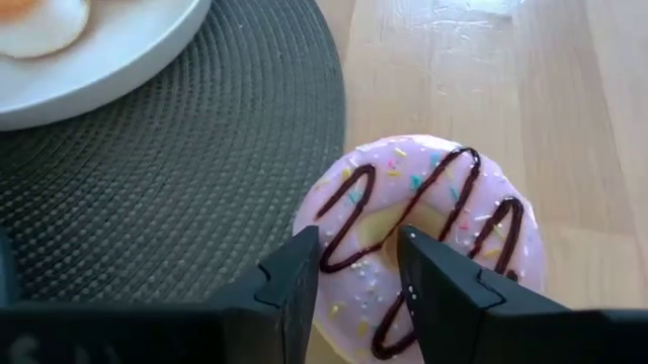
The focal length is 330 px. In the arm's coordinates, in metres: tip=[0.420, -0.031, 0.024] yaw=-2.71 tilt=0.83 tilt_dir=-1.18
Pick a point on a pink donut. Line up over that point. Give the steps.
Pink donut: pixel (432, 187)
Going straight down, the gripper lands at: (357, 242)
Offset right in the picture ~ 0.022 m
Offset up in the picture ~ 0.013 m
Picture right, in the arm's axes = (cos(yaw), sin(yaw)) = (cos(-2.71), sin(-2.71)) = (-0.908, -0.418)
Picture up, in the arm's axes = (-sin(yaw), cos(yaw)) = (0.418, -0.908)
Move = offset right * picture right + offset up * picture up = 0.022 * (-0.908, -0.418) + 0.013 * (0.418, -0.908) = (-0.015, -0.021) m
Goal = tip + move = (0.420, -0.031) + (-0.015, -0.021) = (0.405, -0.052) m
Distance to move = sqrt((-0.015)**2 + (-0.021)**2) = 0.026 m
Lined up before moving (within 0.02 m)? 0.026 >= 0.02, so no
